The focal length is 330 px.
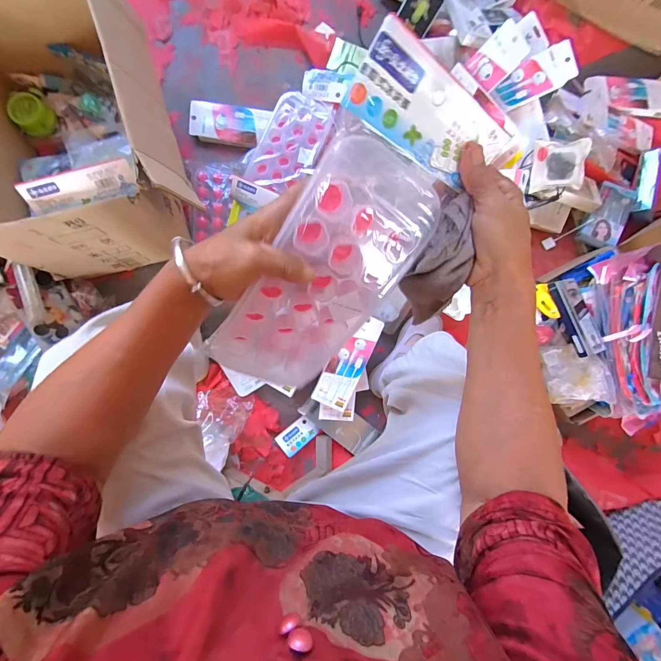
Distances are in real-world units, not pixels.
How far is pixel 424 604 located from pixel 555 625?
0.073 metres

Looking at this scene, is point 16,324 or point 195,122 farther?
point 195,122

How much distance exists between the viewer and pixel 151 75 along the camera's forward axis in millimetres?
565

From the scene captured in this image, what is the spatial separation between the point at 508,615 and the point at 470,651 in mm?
43

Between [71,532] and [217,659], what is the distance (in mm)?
129

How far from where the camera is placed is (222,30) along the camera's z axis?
0.750 metres

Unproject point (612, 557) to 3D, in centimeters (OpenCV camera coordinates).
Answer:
(55.8, 44.9, 65.7)

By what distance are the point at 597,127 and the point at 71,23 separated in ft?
3.587

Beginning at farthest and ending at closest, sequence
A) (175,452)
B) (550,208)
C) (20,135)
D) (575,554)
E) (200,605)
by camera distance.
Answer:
(550,208) > (20,135) > (175,452) > (575,554) > (200,605)

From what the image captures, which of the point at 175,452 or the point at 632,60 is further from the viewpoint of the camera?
the point at 632,60

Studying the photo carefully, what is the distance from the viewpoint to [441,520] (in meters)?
0.331

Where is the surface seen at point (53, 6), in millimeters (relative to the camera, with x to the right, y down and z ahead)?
(-446, -523, 534)

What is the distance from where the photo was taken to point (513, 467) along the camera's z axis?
27.9cm

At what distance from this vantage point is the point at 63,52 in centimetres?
61.9

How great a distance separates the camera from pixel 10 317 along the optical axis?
0.634 metres

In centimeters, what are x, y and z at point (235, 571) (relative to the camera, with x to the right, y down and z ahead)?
(-5.6, 14.3, 19.6)

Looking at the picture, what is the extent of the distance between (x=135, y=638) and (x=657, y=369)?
34.49 inches

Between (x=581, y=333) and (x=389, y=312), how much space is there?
1.250 feet

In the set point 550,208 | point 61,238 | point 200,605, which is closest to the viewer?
point 200,605

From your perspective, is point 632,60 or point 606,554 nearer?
point 606,554

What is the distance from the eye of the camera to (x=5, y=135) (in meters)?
0.591

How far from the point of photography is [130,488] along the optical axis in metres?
0.313

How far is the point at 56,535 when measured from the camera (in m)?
0.195
